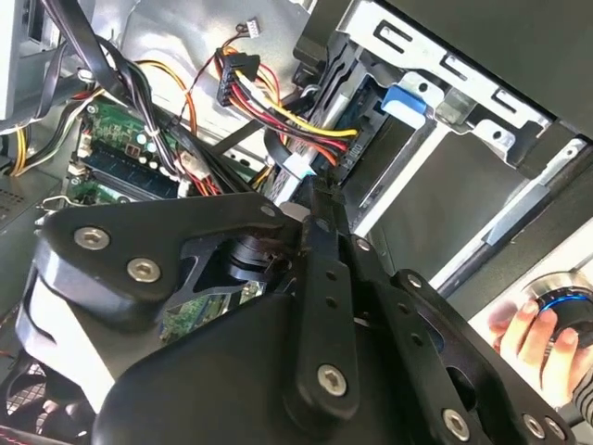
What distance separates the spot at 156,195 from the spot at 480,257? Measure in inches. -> 9.3 in
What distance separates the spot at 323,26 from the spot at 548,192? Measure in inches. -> 4.1 in
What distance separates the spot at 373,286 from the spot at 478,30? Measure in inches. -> 3.2 in
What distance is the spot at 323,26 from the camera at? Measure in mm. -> 113 mm
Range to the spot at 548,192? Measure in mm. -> 140 mm
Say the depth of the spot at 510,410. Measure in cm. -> 7.9 cm
